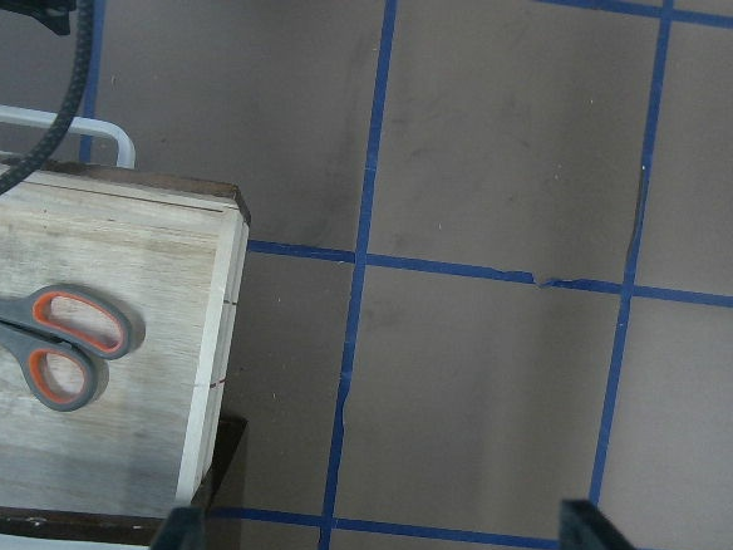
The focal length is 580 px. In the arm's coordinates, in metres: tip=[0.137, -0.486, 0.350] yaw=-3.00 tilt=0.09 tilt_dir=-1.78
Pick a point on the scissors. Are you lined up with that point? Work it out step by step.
Scissors: at (43, 339)
Where the gripper would land: (338, 362)
Error right in the picture ≈ -0.197 m
Error up in the picture ≈ 0.034 m
Picture right, in the arm's axes = (cos(yaw), sin(yaw)) = (cos(-3.00), sin(-3.00)) = (-0.990, -0.141)
Picture up, in the arm's axes = (-sin(yaw), cos(yaw)) = (0.141, -0.990)
Move = error right × picture right + error up × picture up = -0.197 × (-0.990, -0.141) + 0.034 × (0.141, -0.990) = (0.200, -0.006) m
Target = tip + move = (0.137, -0.486) + (0.200, -0.006) = (0.337, -0.492) m
Distance to move = √(0.200² + (-0.006)²) = 0.200 m
Lined up (within 0.02 m)? 0.200 ≥ 0.02, so no
